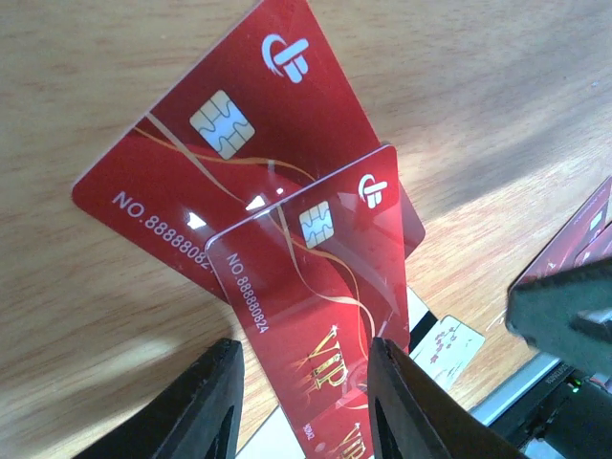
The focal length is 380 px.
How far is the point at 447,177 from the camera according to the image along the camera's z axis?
0.377ft

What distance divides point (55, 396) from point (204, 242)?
0.140ft

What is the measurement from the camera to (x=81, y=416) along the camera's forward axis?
0.263ft

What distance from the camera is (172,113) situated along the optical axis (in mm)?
64

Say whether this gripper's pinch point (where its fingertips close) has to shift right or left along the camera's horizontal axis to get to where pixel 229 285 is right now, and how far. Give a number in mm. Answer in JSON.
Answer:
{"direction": "left", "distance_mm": 18}

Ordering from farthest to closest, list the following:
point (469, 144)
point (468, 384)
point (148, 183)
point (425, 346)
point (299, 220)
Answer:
point (468, 384), point (425, 346), point (469, 144), point (299, 220), point (148, 183)

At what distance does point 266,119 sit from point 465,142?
6.8 centimetres

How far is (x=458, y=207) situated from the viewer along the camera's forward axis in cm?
12.6

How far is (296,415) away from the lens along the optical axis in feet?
0.412

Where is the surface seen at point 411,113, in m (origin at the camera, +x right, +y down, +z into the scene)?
(0.028, -0.029, 0.095)

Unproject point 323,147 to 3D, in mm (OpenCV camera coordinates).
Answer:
(5, -18, 84)

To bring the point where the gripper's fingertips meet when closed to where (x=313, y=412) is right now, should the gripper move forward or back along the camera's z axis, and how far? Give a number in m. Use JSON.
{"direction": "forward", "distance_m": 0.035}

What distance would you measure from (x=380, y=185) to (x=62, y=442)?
0.094 meters

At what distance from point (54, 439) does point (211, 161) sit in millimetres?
68

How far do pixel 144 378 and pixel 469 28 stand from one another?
0.377ft

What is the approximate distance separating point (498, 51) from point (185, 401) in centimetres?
11.5

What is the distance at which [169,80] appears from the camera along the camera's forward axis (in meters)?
0.061

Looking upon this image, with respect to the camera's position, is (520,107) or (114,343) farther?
(520,107)

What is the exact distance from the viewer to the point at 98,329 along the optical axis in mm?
74

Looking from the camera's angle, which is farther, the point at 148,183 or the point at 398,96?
the point at 398,96

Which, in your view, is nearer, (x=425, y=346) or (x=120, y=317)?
(x=120, y=317)

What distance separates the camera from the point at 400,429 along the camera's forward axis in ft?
0.234

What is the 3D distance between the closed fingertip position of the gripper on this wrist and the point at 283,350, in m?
0.013

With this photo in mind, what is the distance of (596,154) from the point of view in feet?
0.562

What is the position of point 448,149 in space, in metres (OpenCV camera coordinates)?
(0.042, -0.023, 0.109)

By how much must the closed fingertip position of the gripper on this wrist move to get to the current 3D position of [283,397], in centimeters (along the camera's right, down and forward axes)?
(-0.7, 2.0, 2.1)

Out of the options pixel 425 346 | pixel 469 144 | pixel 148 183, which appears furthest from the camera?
pixel 425 346
